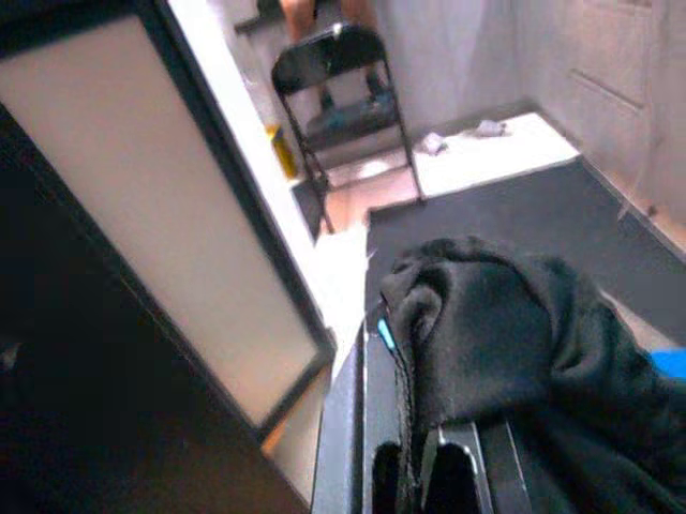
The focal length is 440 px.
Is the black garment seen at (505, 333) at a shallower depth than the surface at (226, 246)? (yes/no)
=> Yes
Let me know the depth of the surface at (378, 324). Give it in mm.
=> 90mm
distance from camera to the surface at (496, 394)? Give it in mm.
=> 72mm
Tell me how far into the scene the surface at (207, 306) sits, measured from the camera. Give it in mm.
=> 839mm
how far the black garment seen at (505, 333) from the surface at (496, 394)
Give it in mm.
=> 12mm
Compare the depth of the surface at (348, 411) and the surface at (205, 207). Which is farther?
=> The surface at (205, 207)
